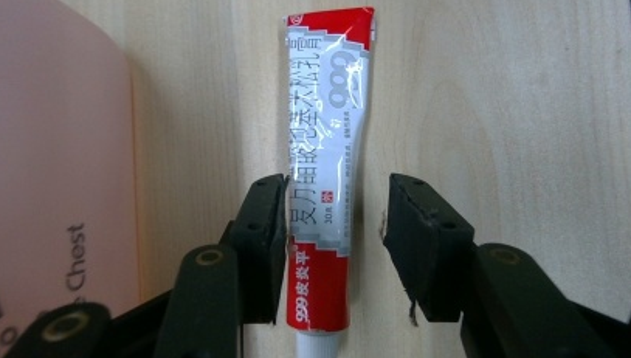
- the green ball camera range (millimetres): not in frame
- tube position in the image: [324, 168]
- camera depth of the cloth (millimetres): not visible
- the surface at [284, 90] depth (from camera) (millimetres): 133
